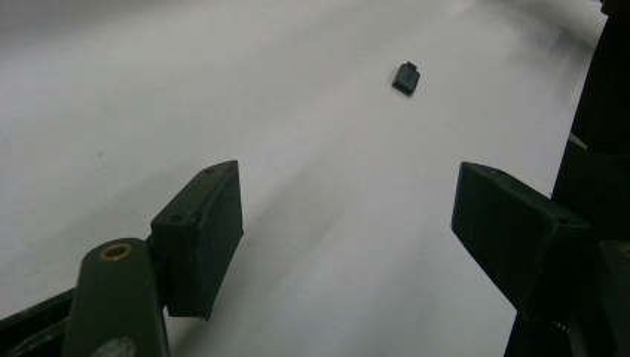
which one is more distant the point at (514, 222) or the point at (54, 159)
Reply in plain English.
Comparing the point at (514, 222) with the point at (54, 159), the object at greater depth is the point at (54, 159).
which one is more distant the point at (210, 27) or the point at (384, 302)
Reply in plain English.
Comparing the point at (210, 27) with the point at (384, 302), the object at greater depth is the point at (210, 27).
which one is more distant the point at (291, 136) or the point at (256, 339)
Reply in plain English.
Comparing the point at (291, 136) with the point at (256, 339), the object at greater depth is the point at (291, 136).
Distance, the point at (250, 217) to the point at (514, 222)? Give it in centimeters. Reply in plain English.
The point at (514, 222) lies at a distance from the point at (250, 217) of about 9.7cm.
So how far away from us is the point at (250, 217) in this picture? Give it in centimeters. Reply in plain English.
The point at (250, 217) sits 13.7cm from the camera.
I need the actual distance from the point at (54, 159) to the point at (384, 302), not the on-screen one. Give it in centimeters. Reply in plain English.
The Euclidean distance from the point at (54, 159) to the point at (384, 302) measures 14.4cm.
